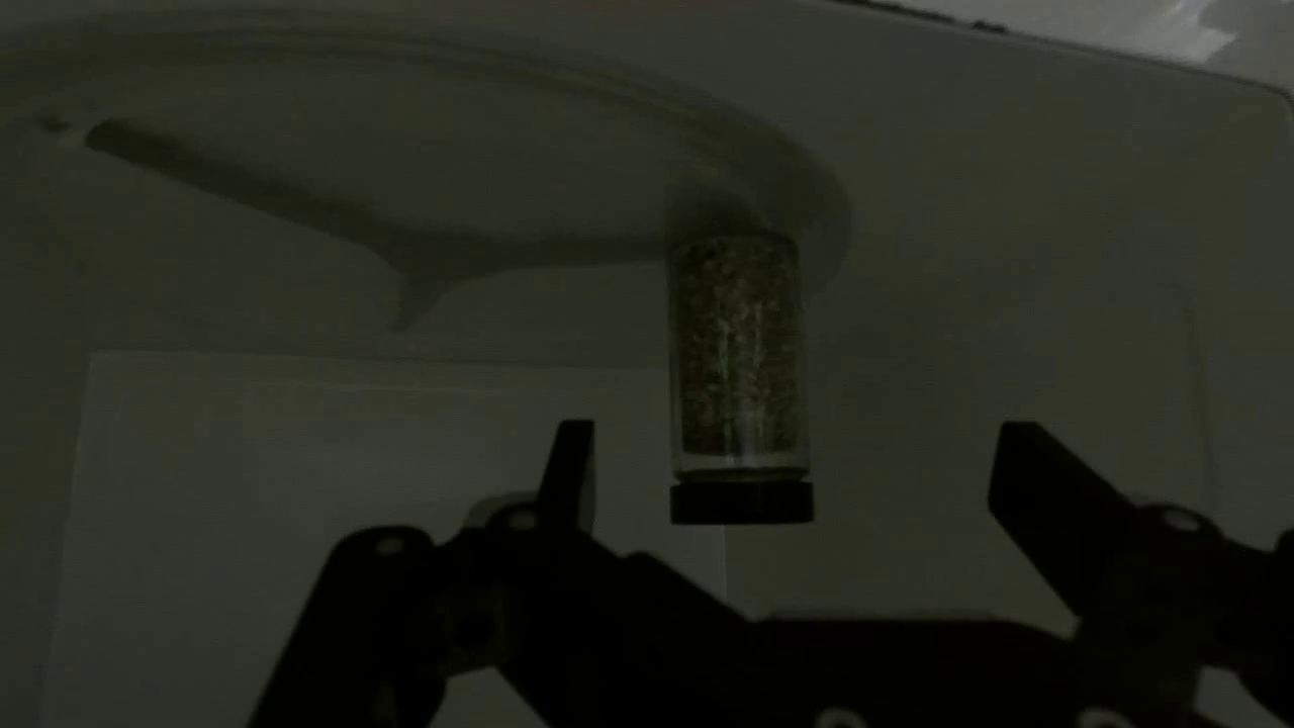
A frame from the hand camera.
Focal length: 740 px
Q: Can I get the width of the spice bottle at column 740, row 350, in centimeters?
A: 4.0 cm
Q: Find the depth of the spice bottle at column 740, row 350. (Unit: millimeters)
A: 219 mm
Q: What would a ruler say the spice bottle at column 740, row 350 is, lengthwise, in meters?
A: 0.084 m
